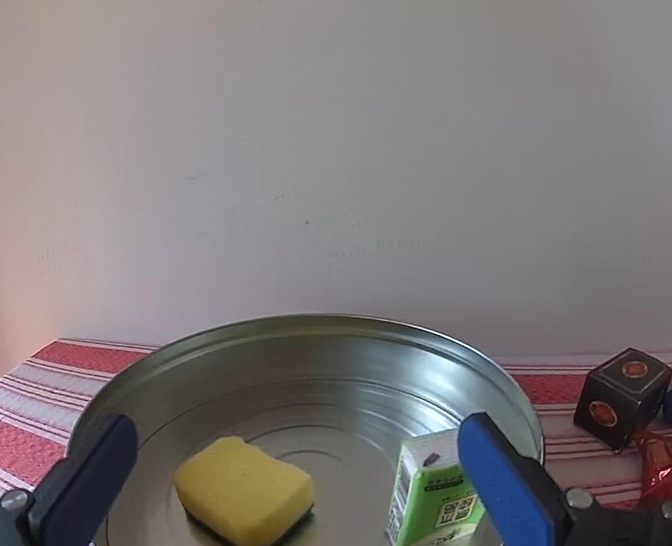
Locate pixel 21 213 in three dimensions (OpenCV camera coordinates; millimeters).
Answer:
(-395, -86, 376)

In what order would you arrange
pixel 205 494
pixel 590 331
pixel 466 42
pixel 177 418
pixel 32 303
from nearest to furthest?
1. pixel 205 494
2. pixel 177 418
3. pixel 466 42
4. pixel 590 331
5. pixel 32 303

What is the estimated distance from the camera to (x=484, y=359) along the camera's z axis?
238 mm

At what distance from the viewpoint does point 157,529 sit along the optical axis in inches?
6.60

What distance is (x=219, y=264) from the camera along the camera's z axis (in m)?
0.375

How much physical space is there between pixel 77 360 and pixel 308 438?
0.970 ft

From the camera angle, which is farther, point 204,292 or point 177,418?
point 204,292

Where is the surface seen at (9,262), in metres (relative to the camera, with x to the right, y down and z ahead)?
(-0.439, -0.024, 0.395)

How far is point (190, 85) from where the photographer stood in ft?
1.074

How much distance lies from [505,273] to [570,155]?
132 mm

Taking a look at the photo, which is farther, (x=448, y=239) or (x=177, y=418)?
(x=448, y=239)

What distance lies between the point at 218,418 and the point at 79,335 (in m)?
0.278

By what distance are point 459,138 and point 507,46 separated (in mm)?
105

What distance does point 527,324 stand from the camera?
35.9 cm

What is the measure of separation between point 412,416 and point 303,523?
0.117m

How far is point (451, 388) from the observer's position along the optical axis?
25.8cm

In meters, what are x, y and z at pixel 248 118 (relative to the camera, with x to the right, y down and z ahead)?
(-0.077, -0.143, 0.333)

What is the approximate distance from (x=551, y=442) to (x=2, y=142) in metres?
0.675

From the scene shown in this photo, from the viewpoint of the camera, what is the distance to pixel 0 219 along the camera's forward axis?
379mm

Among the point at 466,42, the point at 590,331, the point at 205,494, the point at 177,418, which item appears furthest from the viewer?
the point at 590,331

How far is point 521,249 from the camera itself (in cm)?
34.0

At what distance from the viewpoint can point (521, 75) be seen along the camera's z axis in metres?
0.295

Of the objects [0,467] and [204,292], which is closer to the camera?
[0,467]
